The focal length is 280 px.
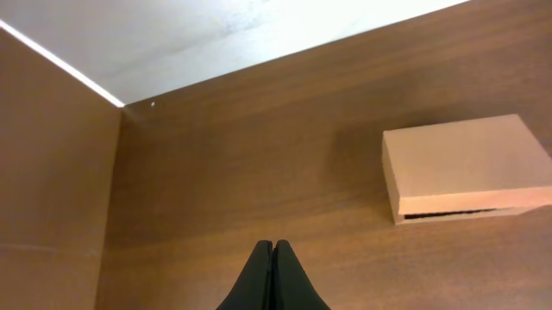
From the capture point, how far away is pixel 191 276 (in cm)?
57.2

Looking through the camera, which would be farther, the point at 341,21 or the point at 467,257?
the point at 341,21

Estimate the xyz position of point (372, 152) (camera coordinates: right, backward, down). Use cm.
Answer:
(19.4, -57.1, -0.5)

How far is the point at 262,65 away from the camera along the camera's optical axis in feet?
2.461

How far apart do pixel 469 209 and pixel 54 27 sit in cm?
83.5

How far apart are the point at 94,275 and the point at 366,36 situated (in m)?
0.848

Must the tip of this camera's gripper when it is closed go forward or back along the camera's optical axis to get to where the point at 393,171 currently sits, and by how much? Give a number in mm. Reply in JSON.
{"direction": "forward", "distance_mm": 322}

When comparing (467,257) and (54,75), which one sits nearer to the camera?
(467,257)

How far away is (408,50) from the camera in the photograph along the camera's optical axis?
0.644 metres

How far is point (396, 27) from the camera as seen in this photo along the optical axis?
0.680 metres

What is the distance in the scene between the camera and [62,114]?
2.078 feet

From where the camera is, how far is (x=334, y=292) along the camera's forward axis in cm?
48.9

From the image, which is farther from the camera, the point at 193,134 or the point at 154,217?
the point at 193,134

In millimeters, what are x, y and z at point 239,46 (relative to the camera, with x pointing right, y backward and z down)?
(-94, -694, -272)

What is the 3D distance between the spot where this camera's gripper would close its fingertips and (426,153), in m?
0.402

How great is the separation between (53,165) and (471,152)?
2.558 ft

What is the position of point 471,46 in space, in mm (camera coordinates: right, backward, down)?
(423, -604, -237)

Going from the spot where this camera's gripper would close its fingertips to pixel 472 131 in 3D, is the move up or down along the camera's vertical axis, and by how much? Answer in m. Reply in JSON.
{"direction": "up", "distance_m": 0.071}

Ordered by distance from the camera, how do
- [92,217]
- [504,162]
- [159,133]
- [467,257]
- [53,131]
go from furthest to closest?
1. [159,133]
2. [92,217]
3. [53,131]
4. [467,257]
5. [504,162]

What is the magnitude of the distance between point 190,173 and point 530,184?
624 millimetres

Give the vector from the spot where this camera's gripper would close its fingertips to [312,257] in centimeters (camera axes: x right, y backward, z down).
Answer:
(6.7, -42.6, 15.7)

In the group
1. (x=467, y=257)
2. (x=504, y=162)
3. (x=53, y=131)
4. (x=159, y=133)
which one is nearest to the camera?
(x=504, y=162)

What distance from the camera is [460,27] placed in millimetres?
632

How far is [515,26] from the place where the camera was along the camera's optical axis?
0.595 metres

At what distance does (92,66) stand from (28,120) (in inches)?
8.12

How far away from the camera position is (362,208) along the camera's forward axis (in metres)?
0.532

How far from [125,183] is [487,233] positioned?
78.7cm
